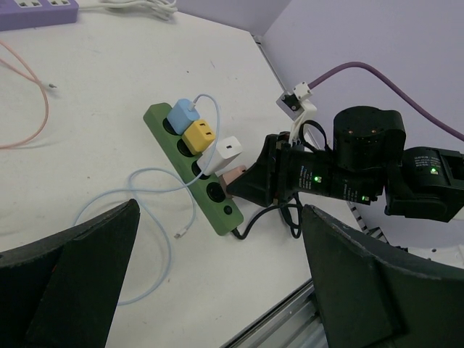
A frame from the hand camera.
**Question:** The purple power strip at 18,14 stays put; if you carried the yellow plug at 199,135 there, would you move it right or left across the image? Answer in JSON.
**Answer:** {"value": "left"}

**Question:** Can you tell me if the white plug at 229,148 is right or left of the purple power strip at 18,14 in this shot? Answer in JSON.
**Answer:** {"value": "right"}

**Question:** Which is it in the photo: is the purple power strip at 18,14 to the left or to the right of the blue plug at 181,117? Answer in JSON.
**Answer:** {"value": "left"}

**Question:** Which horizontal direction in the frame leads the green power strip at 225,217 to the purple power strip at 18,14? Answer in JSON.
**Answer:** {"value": "left"}

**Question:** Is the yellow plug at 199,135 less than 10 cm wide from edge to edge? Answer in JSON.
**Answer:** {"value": true}

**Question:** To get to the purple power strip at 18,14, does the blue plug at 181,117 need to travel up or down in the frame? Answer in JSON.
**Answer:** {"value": "up"}

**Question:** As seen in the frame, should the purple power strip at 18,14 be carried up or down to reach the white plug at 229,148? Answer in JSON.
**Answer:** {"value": "down"}

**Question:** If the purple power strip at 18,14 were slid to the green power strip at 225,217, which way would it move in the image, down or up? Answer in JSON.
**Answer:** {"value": "down"}

